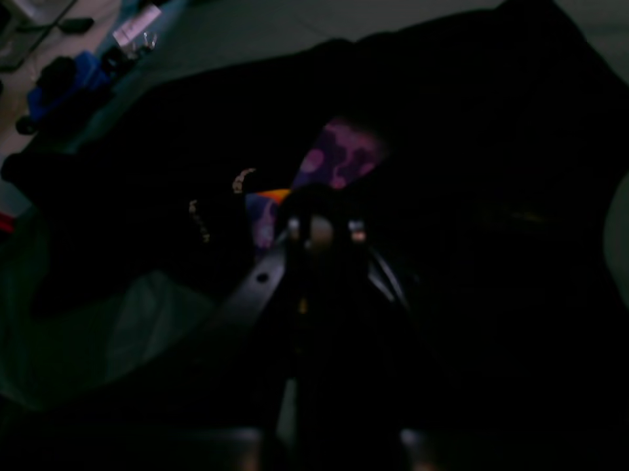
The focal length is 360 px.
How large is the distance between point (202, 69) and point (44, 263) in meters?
0.301

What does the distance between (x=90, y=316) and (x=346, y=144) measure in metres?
0.300

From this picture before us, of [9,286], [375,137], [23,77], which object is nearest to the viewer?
[375,137]

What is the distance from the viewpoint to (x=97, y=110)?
1.766 ft

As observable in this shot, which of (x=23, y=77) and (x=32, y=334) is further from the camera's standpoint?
(x=23, y=77)

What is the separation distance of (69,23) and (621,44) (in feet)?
2.937

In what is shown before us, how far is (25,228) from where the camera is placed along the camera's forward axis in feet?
1.575

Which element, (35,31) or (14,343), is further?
(35,31)

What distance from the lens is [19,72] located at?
72.1 cm

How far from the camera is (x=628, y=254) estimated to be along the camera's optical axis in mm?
203

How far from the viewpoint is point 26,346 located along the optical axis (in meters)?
0.381

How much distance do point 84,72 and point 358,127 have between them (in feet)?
1.471

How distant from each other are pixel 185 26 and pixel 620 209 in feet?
1.900

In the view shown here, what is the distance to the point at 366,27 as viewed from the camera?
0.383m

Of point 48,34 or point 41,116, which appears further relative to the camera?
point 48,34

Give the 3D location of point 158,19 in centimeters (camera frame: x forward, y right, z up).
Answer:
(58.0, -24.4, 34.1)

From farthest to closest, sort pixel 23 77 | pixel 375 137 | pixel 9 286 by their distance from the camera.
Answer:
pixel 23 77, pixel 9 286, pixel 375 137

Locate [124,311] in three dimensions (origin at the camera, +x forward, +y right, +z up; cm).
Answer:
(35.1, -17.9, -7.2)

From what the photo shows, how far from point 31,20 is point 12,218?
0.602 meters

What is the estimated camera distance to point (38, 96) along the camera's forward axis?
1.817ft

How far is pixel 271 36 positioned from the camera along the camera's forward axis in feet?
1.452

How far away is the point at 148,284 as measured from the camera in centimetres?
34.8

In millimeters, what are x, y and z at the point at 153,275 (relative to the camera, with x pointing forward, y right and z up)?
(346, -150, -38)
